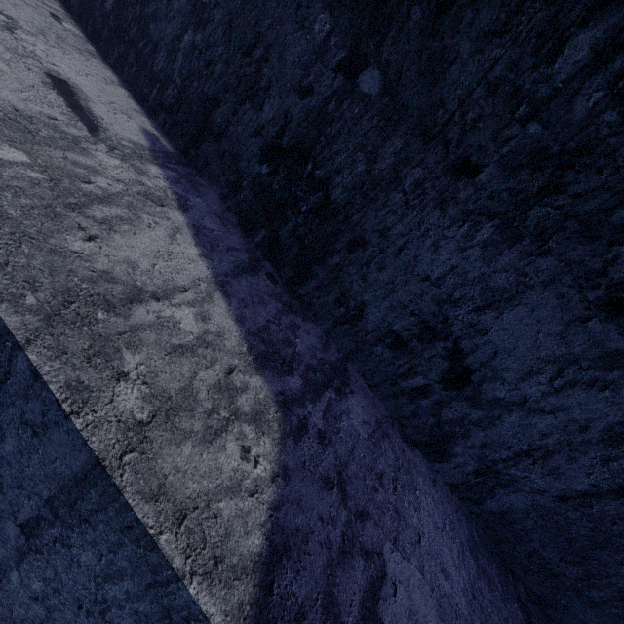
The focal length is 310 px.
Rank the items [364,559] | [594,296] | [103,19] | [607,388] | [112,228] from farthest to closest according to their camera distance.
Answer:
[103,19], [607,388], [594,296], [112,228], [364,559]

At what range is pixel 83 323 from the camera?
1668 millimetres

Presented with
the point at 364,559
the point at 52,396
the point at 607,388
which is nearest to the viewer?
the point at 52,396

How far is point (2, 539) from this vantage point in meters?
2.08

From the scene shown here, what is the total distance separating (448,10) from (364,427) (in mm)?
3226

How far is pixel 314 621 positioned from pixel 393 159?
3.28 m

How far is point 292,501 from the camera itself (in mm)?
1898

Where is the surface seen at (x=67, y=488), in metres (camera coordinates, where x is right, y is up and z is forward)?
(-1.20, -0.87, 1.53)

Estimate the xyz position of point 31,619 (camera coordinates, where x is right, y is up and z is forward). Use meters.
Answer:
(-1.98, -2.17, 2.20)

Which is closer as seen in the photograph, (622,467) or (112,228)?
(112,228)

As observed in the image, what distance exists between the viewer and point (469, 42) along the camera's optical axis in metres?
2.09

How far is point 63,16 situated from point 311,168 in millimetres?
3721

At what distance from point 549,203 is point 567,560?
11.0 feet

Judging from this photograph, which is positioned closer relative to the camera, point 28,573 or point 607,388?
point 28,573

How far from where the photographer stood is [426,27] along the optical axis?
223cm

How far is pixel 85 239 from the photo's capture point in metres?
2.01

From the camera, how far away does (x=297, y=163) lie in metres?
3.20

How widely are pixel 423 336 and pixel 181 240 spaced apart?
95.4 inches

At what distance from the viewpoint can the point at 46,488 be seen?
5.36 ft

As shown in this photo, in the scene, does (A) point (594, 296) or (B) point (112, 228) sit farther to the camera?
(A) point (594, 296)

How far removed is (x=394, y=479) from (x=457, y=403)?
98 cm

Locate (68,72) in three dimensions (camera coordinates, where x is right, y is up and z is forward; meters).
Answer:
(-2.40, 2.36, 3.08)

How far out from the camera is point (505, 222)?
8.46 feet
